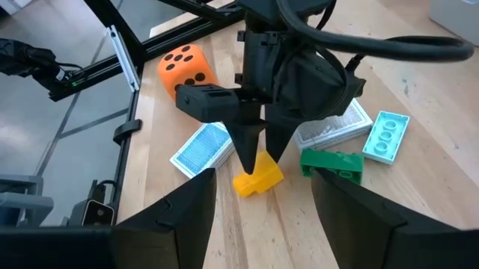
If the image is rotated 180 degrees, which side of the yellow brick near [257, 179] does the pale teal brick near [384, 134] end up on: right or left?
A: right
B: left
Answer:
B
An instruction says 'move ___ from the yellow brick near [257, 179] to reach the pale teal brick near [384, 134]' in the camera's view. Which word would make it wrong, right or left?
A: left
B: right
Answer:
A
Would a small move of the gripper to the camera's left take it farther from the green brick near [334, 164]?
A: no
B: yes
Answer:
B
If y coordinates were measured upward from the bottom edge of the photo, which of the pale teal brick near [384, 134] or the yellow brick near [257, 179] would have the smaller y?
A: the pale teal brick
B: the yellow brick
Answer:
B
